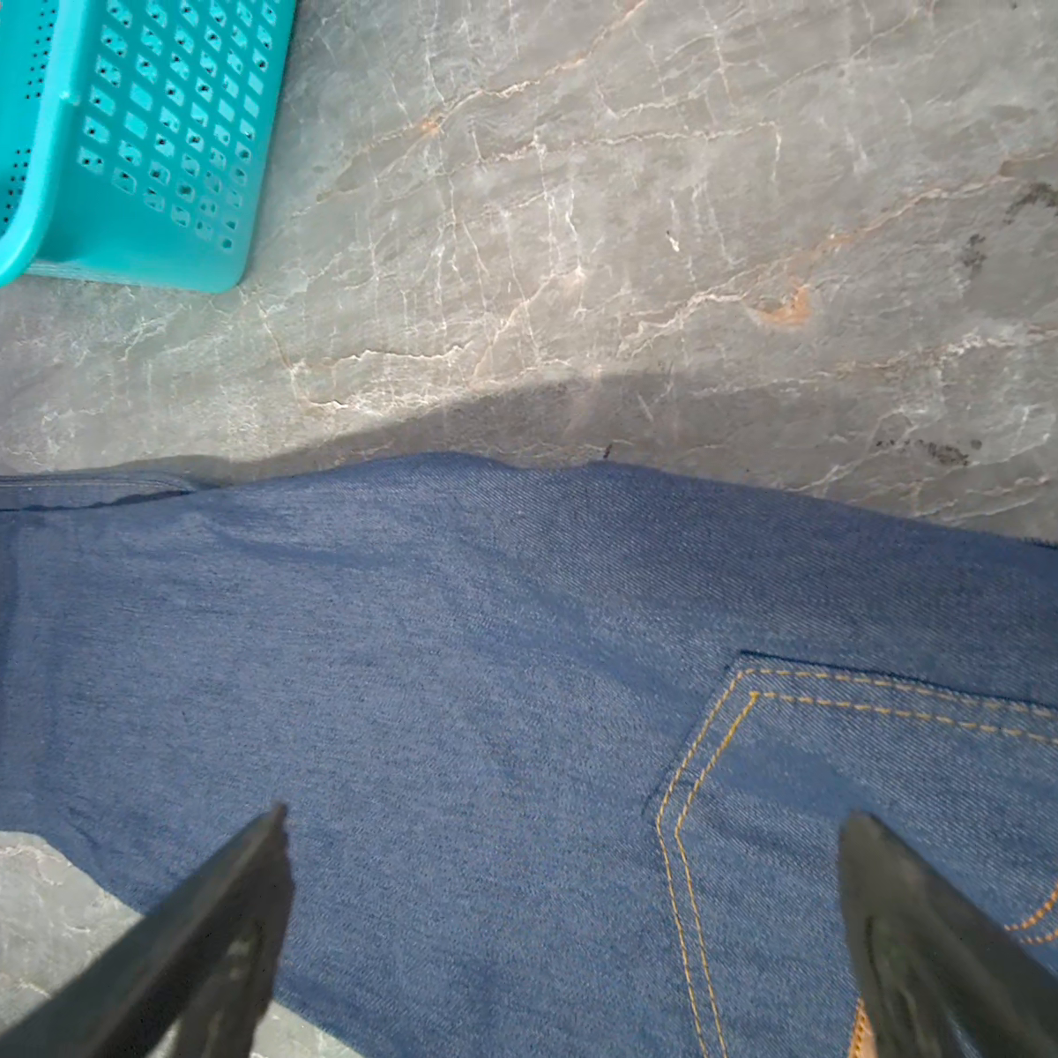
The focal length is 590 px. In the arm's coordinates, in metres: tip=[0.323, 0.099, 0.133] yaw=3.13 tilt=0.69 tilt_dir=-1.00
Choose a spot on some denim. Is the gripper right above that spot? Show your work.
Denim: pixel (567, 692)
Where the gripper would land: (690, 707)
Error right in the picture ≈ -0.045 m
Error up in the picture ≈ 0.001 m
Picture right, in the arm's axes = (cos(yaw), sin(yaw)) = (cos(3.13), sin(3.13)) = (-1.000, 0.012)
Picture up, in the arm's axes = (-sin(yaw), cos(yaw)) = (-0.012, -1.000)
Move = error right × picture right + error up × picture up = -0.045 × (-1.000, 0.012) + 0.001 × (-0.012, -1.000) = (0.045, -0.002) m
New position = tip + move = (0.323, 0.099) + (0.045, -0.002) = (0.368, 0.097) m
Length of the move = √(0.045² + (-0.002)²) = 0.045 m
Lined up (within 0.02 m)? 0.045 ≥ 0.02, so no
